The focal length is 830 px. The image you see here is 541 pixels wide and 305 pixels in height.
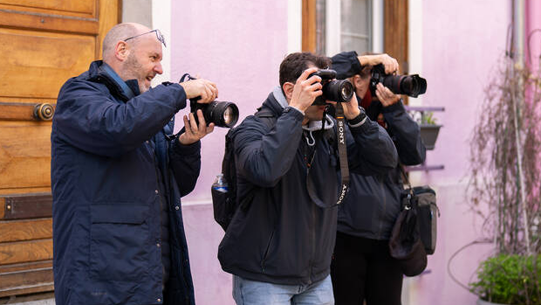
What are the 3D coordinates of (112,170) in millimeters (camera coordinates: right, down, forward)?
(-554, 64, 2906)

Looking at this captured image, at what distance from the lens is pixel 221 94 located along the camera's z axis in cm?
491

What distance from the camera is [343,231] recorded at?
416 cm

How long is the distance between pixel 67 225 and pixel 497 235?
4.69m

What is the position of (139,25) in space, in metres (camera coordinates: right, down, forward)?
(-0.50, -0.48, 3.17)

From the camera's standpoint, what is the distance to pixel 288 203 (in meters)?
3.21

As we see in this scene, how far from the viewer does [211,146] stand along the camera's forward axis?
193 inches

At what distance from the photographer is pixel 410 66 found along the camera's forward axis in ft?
20.5

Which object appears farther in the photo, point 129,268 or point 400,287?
point 400,287

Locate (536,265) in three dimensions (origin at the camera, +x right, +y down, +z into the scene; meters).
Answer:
(1.92, 0.82, 5.99)

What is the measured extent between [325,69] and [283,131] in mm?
396

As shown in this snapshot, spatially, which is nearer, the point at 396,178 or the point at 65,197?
the point at 65,197

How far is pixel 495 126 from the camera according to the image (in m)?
6.60

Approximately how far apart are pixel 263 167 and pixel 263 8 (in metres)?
2.33

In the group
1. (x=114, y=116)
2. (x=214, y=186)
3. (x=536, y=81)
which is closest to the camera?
(x=114, y=116)

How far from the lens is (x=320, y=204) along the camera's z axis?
3.21m

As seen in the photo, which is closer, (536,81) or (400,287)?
(400,287)

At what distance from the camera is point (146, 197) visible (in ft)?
9.70

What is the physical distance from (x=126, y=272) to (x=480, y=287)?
4.39 m

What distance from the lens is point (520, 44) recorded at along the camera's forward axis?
7.13 metres

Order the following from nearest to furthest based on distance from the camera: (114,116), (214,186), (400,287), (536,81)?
(114,116)
(214,186)
(400,287)
(536,81)

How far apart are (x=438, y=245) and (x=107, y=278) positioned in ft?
13.3

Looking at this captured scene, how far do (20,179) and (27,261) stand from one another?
0.43 meters
